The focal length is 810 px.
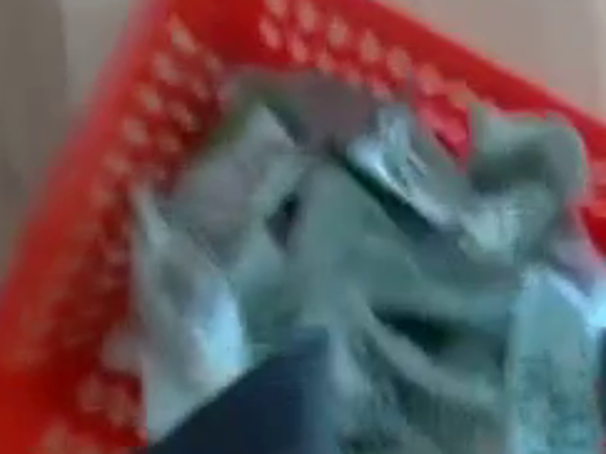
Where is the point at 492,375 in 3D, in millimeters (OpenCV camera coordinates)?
(36, 28, 149)

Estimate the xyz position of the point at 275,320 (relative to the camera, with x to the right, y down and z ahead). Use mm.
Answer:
(-5, 17, 153)

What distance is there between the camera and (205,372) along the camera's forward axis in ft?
0.49

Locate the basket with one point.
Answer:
(38, 390)

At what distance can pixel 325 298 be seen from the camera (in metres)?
0.15

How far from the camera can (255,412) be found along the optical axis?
0.265 ft

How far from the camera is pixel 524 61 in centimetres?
20.8

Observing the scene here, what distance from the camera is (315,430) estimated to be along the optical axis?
0.09 m

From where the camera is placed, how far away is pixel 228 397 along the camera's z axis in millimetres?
85

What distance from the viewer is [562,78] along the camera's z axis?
0.685ft

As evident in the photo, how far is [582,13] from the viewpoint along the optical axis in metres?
0.21
